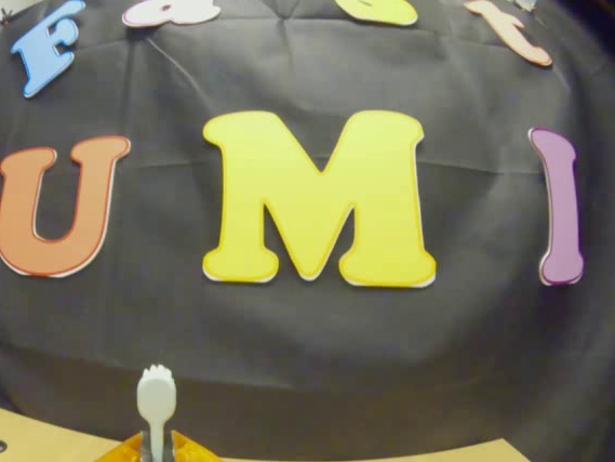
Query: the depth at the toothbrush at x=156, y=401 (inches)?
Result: 4.2 in
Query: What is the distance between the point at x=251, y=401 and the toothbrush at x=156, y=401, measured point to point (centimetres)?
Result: 45.4 cm
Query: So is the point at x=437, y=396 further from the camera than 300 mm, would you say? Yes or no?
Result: yes
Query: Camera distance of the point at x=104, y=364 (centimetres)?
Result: 47.8 cm
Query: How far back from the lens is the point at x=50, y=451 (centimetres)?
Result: 35.6 cm
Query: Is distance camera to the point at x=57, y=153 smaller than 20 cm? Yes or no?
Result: no
